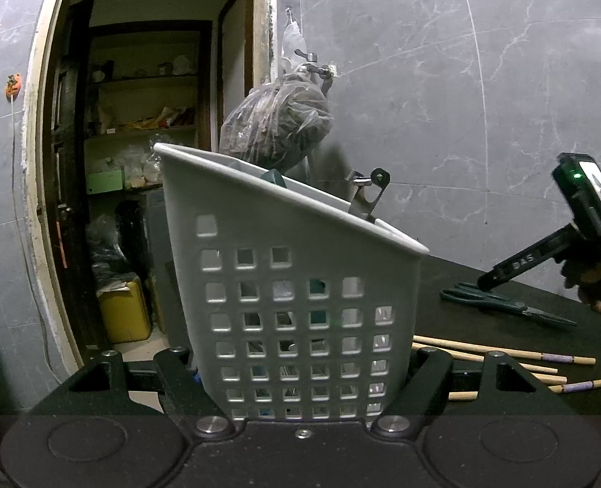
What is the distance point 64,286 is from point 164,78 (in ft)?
5.034

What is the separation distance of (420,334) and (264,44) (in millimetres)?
951

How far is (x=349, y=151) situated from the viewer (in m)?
0.773

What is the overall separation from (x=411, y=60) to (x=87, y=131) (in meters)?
1.873

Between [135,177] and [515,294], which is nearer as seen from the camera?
[515,294]

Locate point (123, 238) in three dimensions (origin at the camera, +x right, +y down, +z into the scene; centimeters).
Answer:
(-102.3, -4.5, 157.0)

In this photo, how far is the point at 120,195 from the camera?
1.681 meters

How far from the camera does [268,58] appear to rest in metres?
0.849

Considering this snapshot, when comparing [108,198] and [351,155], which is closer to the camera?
[351,155]

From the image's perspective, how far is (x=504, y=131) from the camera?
406 mm

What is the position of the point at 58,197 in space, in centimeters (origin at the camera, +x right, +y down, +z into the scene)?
(-118.9, -24.9, 115.7)

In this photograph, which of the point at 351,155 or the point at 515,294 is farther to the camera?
the point at 351,155

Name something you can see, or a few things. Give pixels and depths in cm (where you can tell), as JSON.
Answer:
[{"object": "stuffed plastic bag", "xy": [277, 129], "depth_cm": 61.4}, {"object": "open doorway", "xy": [135, 182], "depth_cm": 171.2}, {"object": "yellow can", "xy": [125, 310], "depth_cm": 146.1}, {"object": "scissors", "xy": [503, 302], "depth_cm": 33.1}, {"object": "white perforated basket", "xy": [300, 286]}]

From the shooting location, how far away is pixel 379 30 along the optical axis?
585mm

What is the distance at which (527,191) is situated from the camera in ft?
1.281

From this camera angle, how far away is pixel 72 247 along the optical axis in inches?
48.29

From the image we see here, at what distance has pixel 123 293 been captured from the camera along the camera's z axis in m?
1.441

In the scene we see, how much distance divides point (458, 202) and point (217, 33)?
1.934 meters
